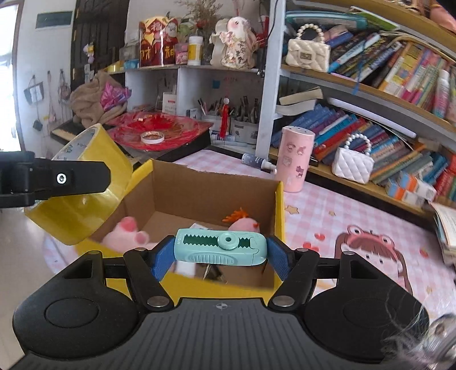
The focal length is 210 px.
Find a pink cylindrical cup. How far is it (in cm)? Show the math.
Location: (295, 159)
Edge pixels: (277, 157), (309, 162)
Span in pixels = √((309 − 277)² + (162 − 157)²) = 32 px
True span ≈ 8.3 cm
Depth = focal length × true span / span in pixels = 210 × 8.3 / 32 = 54.5 cm
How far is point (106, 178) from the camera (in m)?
0.111
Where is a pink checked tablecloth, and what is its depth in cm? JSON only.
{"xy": [336, 211], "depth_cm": 48.7}
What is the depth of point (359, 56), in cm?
42.8
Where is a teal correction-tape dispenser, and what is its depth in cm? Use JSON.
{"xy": [221, 248], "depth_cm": 12.0}
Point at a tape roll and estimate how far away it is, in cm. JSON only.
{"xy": [80, 205], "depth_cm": 10.3}
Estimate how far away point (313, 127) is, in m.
0.619
